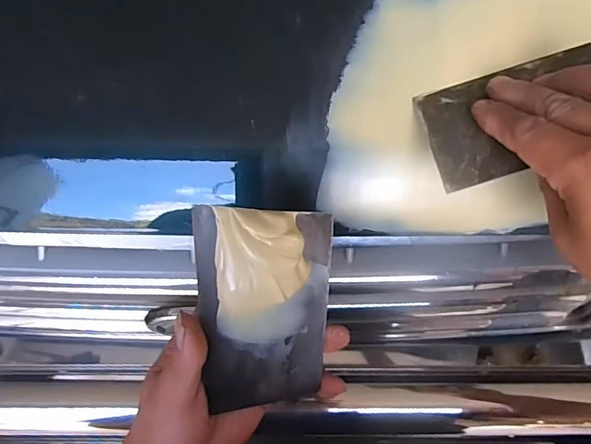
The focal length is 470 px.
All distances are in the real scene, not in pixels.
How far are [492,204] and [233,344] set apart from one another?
18.5 centimetres

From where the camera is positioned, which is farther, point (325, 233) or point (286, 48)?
point (286, 48)

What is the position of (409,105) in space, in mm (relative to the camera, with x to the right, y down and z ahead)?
(71, -73, 295)

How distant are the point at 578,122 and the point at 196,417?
0.259 metres

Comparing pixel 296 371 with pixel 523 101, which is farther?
pixel 296 371

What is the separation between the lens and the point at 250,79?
302mm

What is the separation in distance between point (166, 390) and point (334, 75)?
214 millimetres

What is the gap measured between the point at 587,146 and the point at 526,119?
0.037 meters

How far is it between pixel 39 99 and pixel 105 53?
0.052 metres

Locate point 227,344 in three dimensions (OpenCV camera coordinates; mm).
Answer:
(-39, 71, 274)

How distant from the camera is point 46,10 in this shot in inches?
12.22

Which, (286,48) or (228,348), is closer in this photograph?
(228,348)

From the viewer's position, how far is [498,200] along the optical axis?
301 millimetres

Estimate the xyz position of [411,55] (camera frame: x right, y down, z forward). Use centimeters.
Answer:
(7.3, -10.5, 29.7)

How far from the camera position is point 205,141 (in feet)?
0.993

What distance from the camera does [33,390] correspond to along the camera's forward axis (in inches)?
22.86

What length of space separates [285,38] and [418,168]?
0.393 ft

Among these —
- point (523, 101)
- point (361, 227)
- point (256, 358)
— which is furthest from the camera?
point (361, 227)

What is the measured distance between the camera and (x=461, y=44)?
299 mm

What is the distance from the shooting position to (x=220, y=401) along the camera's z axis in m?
0.289

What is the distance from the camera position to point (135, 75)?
1.014ft

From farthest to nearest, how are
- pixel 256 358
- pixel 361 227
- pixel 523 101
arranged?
pixel 361 227 > pixel 256 358 > pixel 523 101

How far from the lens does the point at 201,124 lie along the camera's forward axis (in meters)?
0.302
